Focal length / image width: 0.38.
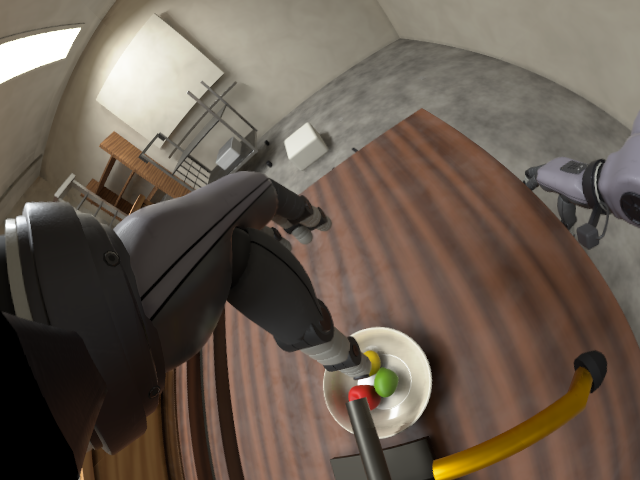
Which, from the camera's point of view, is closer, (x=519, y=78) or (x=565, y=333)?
(x=565, y=333)

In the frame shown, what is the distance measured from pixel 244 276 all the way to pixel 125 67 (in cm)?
418.5

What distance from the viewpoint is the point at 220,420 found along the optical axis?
1.880 ft

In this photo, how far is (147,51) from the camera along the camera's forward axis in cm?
200.4

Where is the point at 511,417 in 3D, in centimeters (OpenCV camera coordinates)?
(22.9, 21.2, 16.8)

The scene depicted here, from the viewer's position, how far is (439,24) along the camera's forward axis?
176.2 cm

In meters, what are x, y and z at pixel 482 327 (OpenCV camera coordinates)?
(0.210, 0.113, 0.250)

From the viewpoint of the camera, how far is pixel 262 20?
2.301 m

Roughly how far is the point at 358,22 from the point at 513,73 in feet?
8.052

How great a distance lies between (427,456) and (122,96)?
445.0cm

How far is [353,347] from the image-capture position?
117 mm

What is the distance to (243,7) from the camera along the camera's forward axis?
2082 mm

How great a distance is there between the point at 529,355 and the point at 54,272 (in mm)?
369

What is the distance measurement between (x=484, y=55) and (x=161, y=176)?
469.0 centimetres

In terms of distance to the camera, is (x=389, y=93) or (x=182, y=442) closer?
(x=182, y=442)

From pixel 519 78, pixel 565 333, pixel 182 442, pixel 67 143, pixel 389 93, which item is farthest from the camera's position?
pixel 67 143

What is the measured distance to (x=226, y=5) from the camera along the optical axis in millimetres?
1991

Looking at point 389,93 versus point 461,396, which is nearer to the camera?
point 461,396

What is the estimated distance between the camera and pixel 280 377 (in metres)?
0.395

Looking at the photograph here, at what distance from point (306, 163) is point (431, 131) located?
6.221 ft

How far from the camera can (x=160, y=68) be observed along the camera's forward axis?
226.8 cm

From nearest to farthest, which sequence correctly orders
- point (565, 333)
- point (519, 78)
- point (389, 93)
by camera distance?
point (565, 333) < point (519, 78) < point (389, 93)

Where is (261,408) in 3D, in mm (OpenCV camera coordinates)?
(-113, 326, 381)
